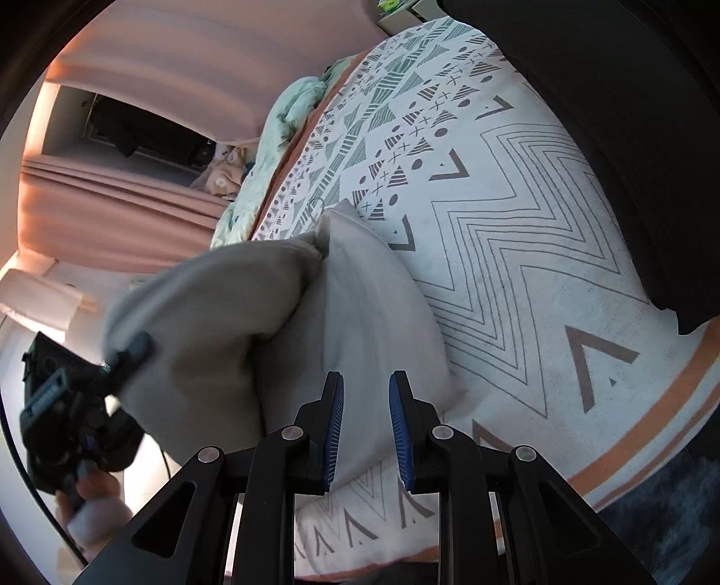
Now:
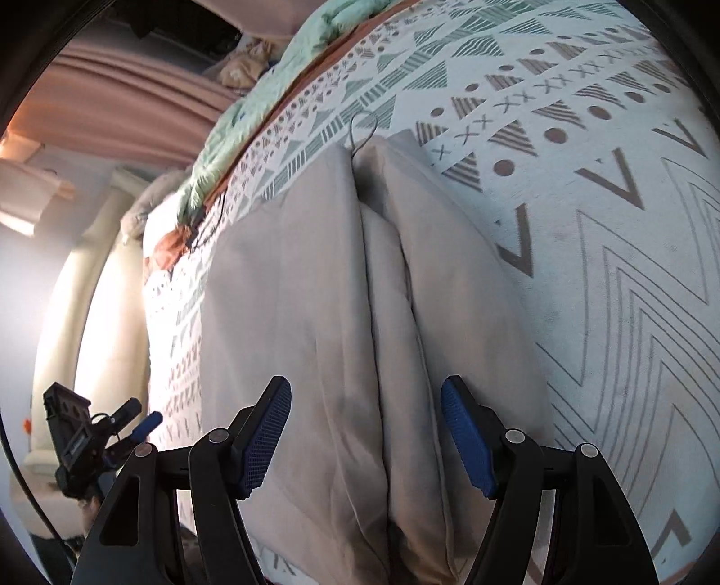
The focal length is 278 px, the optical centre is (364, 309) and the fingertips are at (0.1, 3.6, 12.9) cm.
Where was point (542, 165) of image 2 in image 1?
[411, 186]
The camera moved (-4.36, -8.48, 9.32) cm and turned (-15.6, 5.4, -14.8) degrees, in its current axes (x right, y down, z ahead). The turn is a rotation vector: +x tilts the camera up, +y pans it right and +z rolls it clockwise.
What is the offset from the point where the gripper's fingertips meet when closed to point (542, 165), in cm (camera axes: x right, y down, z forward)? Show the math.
Match in image 1: (411, 186)
Lens distortion: too large to triangulate
Depth ≈ 12.5 cm
Right of the camera ≈ 10.8 cm
Down from the camera ≈ -8.7 cm
From the fingertips = (right, down, depth) - fingertips = (10.8, -8.7, 12.5) - (0.1, 3.6, 12.9) = (10.7, -12.3, -0.4) cm
If I closed now, would that point be between the fingertips? no
